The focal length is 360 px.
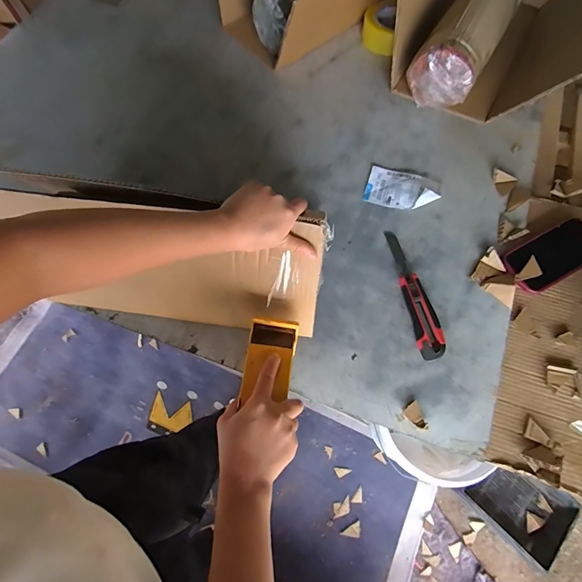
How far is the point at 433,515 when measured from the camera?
110.9 centimetres

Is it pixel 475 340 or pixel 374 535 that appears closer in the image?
pixel 475 340

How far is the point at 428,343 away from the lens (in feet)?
1.714

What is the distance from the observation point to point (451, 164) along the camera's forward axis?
0.649 metres

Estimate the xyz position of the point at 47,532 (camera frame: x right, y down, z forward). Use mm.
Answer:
(-116, 115, 169)

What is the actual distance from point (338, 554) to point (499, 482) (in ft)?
1.762

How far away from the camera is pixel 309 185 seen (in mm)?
660

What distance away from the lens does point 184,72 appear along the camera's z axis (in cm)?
79.4

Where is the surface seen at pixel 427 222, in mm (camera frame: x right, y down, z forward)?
(236, -118, 613)

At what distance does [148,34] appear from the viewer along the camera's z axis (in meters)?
0.823

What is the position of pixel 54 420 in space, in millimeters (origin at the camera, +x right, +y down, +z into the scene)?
(-824, 452, 1238)

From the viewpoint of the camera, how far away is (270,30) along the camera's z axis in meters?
0.725

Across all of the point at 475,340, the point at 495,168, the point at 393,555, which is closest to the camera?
the point at 475,340

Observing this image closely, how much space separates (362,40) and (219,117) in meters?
0.364

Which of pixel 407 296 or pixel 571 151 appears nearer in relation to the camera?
pixel 407 296

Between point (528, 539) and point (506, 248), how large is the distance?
99.1cm

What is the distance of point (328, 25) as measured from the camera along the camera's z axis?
29.58 inches

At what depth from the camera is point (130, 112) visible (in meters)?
0.759

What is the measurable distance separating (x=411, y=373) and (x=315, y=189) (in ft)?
1.189

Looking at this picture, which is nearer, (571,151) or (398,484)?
(571,151)

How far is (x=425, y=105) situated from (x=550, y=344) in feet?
1.590

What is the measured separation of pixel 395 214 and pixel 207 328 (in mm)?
376

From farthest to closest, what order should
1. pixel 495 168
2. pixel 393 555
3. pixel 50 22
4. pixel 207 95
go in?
pixel 393 555 > pixel 50 22 > pixel 207 95 > pixel 495 168
